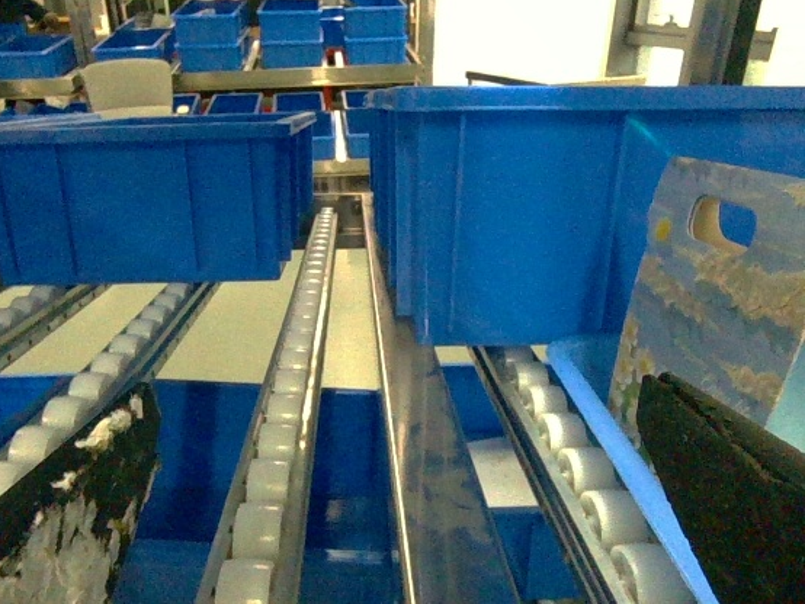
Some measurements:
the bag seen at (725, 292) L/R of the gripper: Right
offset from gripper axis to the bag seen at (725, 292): 14.2 cm to the right, then 5.7 cm down
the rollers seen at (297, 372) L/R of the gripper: Left
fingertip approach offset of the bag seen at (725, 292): 11.9 cm
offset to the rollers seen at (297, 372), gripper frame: 4.8 cm to the left, then 21.8 cm down, then 25.9 cm forward
